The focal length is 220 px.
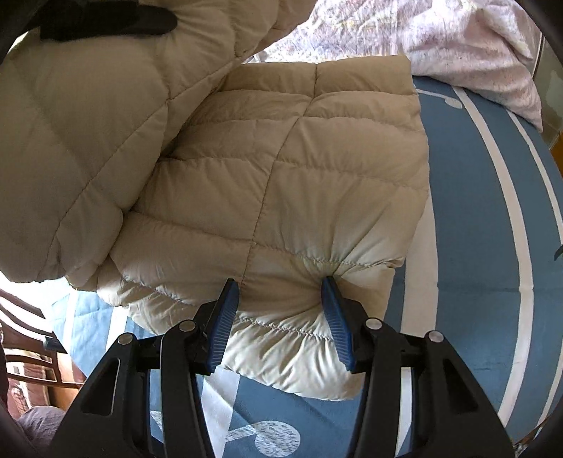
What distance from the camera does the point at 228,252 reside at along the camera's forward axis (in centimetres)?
11.2

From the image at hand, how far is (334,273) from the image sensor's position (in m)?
0.10

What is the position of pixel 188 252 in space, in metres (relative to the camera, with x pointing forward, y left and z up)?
(0.114, 0.052, -0.013)

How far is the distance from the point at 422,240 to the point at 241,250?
0.426 feet

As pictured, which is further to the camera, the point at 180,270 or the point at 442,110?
the point at 442,110

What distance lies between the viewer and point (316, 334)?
99 millimetres

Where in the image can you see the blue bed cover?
(487, 217)

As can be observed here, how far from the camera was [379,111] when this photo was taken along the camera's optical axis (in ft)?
0.35

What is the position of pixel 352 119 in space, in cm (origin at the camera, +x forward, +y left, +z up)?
(11.1, -4.1, 6.4)

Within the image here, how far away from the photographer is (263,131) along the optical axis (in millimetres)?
123

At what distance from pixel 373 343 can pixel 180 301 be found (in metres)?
0.11

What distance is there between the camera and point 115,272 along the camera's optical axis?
130 mm

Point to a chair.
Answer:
(19,338)

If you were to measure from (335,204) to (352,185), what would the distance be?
1.3cm

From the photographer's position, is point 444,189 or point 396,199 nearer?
point 396,199

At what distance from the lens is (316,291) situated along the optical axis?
0.11 m

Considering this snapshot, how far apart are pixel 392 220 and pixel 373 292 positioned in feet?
0.12

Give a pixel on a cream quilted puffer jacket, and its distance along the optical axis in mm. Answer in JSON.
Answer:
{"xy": [281, 176], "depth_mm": 112}

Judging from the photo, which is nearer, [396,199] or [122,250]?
[396,199]

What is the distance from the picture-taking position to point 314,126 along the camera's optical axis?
0.377ft
